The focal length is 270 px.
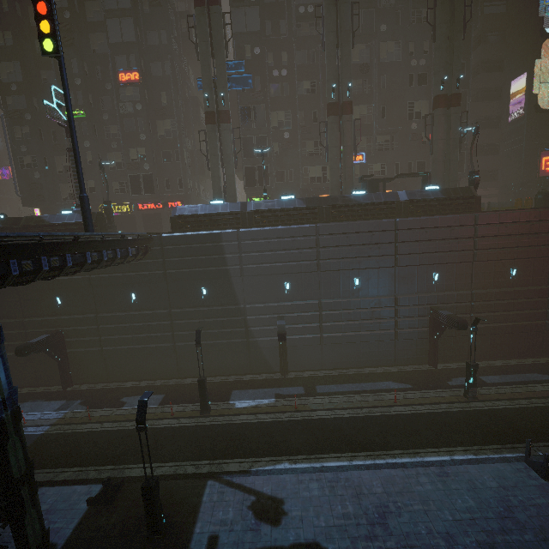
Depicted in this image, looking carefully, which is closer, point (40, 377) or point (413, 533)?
point (413, 533)

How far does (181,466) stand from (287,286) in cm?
1304

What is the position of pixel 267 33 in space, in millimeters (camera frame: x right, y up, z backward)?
(-771, 25448, -29031)

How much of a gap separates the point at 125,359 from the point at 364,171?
1194 inches

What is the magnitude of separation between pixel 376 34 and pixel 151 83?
2449 centimetres

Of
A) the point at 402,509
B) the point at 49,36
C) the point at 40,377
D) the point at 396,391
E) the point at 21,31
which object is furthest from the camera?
the point at 21,31

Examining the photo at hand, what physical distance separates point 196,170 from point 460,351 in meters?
33.3

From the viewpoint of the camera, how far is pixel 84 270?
1473 centimetres

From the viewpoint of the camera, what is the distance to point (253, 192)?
31.3 meters

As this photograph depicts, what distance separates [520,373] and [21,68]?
175 feet

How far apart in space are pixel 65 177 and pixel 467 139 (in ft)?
146

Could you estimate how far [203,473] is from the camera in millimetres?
13625

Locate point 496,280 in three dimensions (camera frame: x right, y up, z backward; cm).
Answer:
(1748, -51, -2164)

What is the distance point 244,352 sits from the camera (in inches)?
892

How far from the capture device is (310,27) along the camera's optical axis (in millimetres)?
28812

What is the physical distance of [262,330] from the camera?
2214cm

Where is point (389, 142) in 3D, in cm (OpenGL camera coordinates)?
(1281, 1462, -3048)

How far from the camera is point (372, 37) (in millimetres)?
28891

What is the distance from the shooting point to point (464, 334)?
22094 millimetres

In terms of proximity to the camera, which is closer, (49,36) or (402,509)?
(402,509)

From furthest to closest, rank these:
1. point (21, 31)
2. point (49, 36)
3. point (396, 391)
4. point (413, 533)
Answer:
1. point (21, 31)
2. point (396, 391)
3. point (49, 36)
4. point (413, 533)

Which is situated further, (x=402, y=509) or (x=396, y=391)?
(x=396, y=391)

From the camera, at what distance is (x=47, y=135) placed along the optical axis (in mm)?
30688
